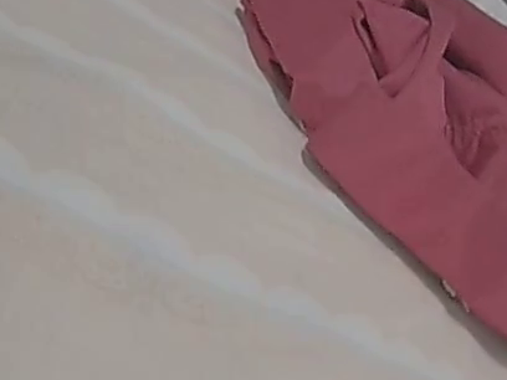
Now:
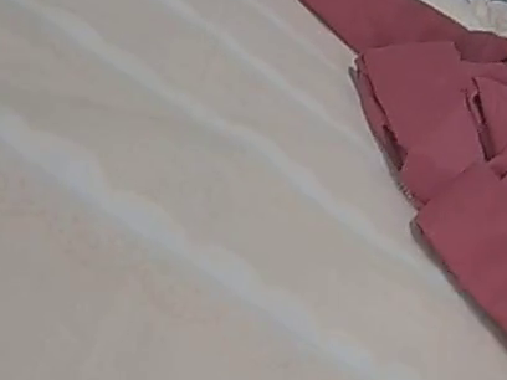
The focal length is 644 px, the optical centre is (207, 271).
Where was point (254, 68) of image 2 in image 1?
[121, 7]
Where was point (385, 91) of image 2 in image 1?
[270, 24]
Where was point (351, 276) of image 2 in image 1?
[228, 200]
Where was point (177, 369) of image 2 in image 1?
[11, 295]
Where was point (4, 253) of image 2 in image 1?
out of view
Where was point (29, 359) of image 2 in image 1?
out of view
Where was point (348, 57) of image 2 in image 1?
out of view
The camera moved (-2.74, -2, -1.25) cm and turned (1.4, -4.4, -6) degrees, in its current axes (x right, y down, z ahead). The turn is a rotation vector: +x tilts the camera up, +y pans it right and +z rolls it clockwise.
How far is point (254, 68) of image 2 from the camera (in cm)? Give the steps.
In image 1: (121, 7)
Lens distortion: too large to triangulate
Depth ~ 30.0 cm
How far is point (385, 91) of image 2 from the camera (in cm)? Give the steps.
In image 1: (270, 24)
Lens distortion: too large to triangulate
Depth ~ 36.2 cm
